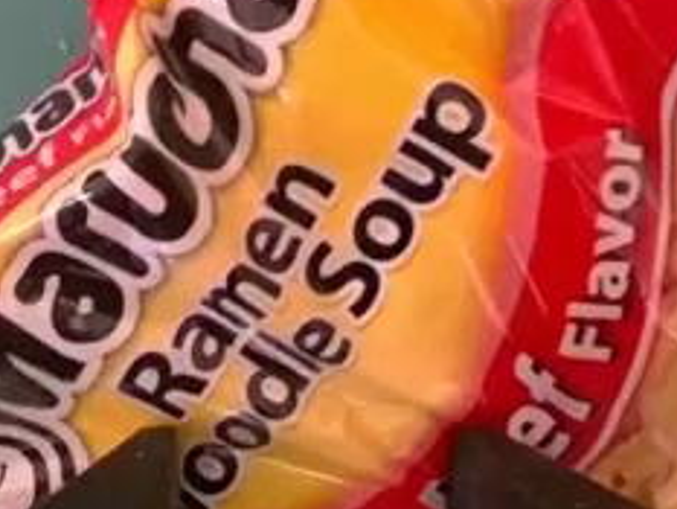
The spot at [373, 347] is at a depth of 10 cm.
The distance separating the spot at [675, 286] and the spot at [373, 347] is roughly 3 cm.
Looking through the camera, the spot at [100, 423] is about 10 cm away.
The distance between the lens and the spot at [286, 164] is 10 cm.
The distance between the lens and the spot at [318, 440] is 10 cm.
